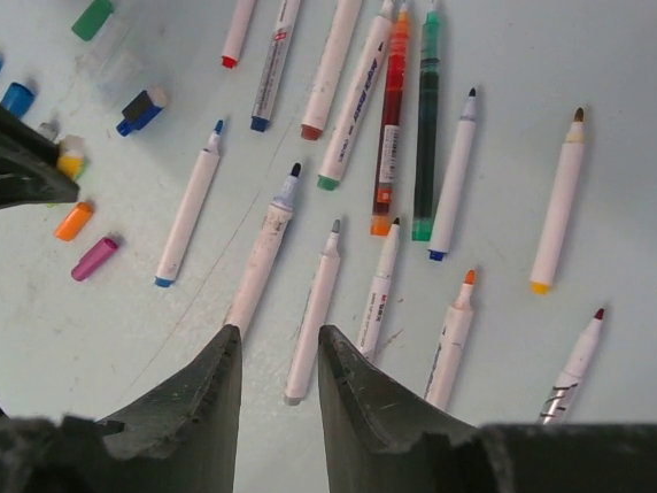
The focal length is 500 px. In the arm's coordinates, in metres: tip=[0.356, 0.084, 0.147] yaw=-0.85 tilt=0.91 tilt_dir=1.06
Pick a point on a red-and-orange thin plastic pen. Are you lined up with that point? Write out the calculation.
Red-and-orange thin plastic pen: at (386, 167)
Where the gripper would land if lowered straight down: (376, 298)
Gap right in the image ≈ 0.007 m
Gap up in the image ≈ 0.068 m
Image right, in the arm's axes = (cos(yaw), sin(yaw)) = (cos(-0.85), sin(-0.85)) = (0.660, -0.751)
Image up, in the arm's axes = (-sin(yaw), cos(yaw)) = (0.751, 0.660)
Move = gap right × image right + gap up × image up = 0.007 × (0.660, -0.751) + 0.068 × (0.751, 0.660) = (0.056, 0.040) m
Target = tip + move = (0.356, 0.084) + (0.056, 0.040) = (0.412, 0.124) m
Distance to move = √(0.056² + 0.040²) = 0.069 m
Lined up (within 0.02 m)? 0.069 ≥ 0.02, so no
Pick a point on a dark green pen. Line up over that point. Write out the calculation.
Dark green pen: at (430, 28)
Where the gripper would land if lowered straight down: (376, 298)
Gap right in the image ≈ 0.029 m
Gap up in the image ≈ 0.138 m
Image right, in the arm's axes = (cos(yaw), sin(yaw)) = (cos(-0.85), sin(-0.85)) = (0.660, -0.751)
Image up, in the arm's axes = (-sin(yaw), cos(yaw)) = (0.751, 0.660)
Move = gap right × image right + gap up × image up = 0.029 × (0.660, -0.751) + 0.138 × (0.751, 0.660) = (0.123, 0.069) m
Target = tip + move = (0.356, 0.084) + (0.123, 0.069) = (0.479, 0.153) m
Distance to move = √(0.123² + 0.069²) = 0.141 m
Lined up already (within 0.02 m)? 0.141 ≥ 0.02, so no
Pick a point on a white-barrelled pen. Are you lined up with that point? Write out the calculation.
White-barrelled pen: at (322, 287)
Where the gripper would land if lowered straight down: (376, 298)
Gap right in the image ≈ -0.030 m
Gap up in the image ≈ 0.005 m
Image right, in the arm's axes = (cos(yaw), sin(yaw)) = (cos(-0.85), sin(-0.85)) = (0.660, -0.751)
Image up, in the arm's axes = (-sin(yaw), cos(yaw)) = (0.751, 0.660)
Move = gap right × image right + gap up × image up = -0.030 × (0.660, -0.751) + 0.005 × (0.751, 0.660) = (-0.016, 0.026) m
Target = tip + move = (0.356, 0.084) + (-0.016, 0.026) = (0.340, 0.110) m
Distance to move = √((-0.016)² + 0.026²) = 0.031 m
Lined up (within 0.02 m)? 0.031 ≥ 0.02, so no
